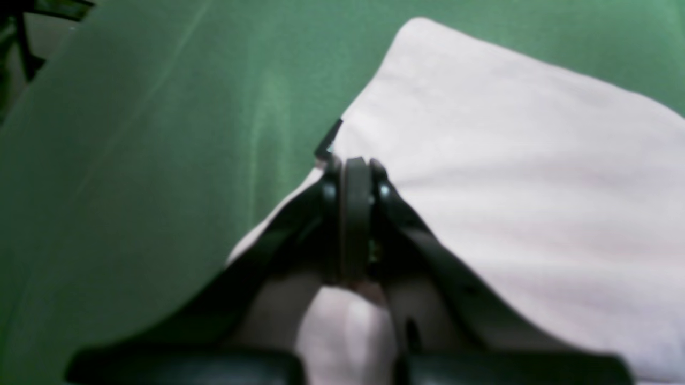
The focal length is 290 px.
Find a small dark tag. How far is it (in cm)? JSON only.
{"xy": [328, 140], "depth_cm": 11.9}
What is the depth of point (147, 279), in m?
0.110
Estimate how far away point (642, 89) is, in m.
0.105
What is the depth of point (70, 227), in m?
0.123
